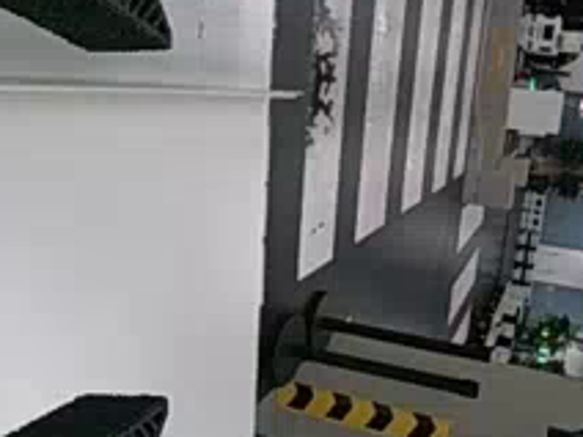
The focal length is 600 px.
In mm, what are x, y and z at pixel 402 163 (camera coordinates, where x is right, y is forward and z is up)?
(775, 4068, 381)

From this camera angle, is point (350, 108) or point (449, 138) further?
point (449, 138)

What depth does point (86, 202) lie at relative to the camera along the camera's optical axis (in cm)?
49.5

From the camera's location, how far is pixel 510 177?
21.488ft

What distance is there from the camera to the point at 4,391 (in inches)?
17.96

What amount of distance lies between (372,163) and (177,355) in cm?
296.4

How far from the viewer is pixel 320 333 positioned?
3.099 meters

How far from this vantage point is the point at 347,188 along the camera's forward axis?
318.9 cm

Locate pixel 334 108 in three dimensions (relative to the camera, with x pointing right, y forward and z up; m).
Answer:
(0.210, 2.837, 0.521)

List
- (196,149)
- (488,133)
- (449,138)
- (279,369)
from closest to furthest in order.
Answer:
(196,149)
(279,369)
(449,138)
(488,133)

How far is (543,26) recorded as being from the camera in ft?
26.495

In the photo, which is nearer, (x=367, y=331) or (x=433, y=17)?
(x=367, y=331)

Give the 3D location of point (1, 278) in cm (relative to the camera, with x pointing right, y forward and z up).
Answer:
(-19.3, 44.1, -4.1)

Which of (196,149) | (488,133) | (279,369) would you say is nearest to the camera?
(196,149)

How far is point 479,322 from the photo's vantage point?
9.585 metres

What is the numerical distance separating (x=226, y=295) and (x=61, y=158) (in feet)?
0.932

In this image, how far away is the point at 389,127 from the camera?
364.2cm

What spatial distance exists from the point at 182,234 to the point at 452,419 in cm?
226.7

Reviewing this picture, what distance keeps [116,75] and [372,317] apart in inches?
144.31

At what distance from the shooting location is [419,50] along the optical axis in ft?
13.123

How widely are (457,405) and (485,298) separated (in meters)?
7.908

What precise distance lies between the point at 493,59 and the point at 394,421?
17.331ft

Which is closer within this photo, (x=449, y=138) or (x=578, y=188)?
(x=449, y=138)
